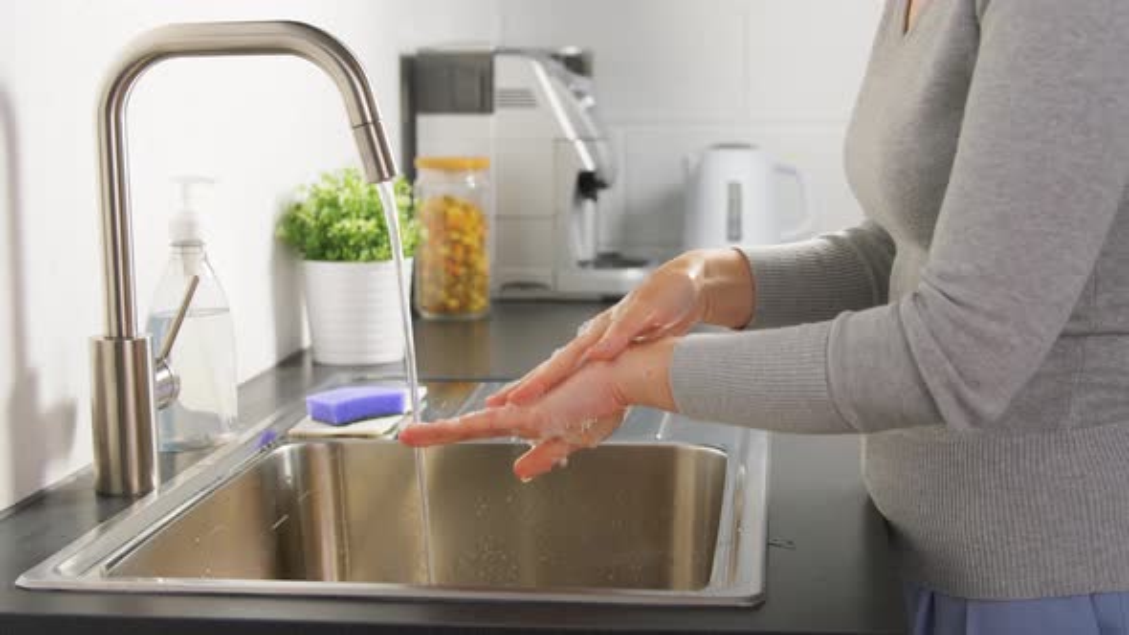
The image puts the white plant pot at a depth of 7.3 feet.
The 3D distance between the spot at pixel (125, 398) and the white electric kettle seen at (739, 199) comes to 4.2 feet.
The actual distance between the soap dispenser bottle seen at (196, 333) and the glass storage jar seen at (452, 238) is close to 2.5 feet.
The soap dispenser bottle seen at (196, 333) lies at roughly 6.1 feet from the camera.
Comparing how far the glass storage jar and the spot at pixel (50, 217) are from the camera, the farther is the glass storage jar.
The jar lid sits 8.5 feet from the camera.
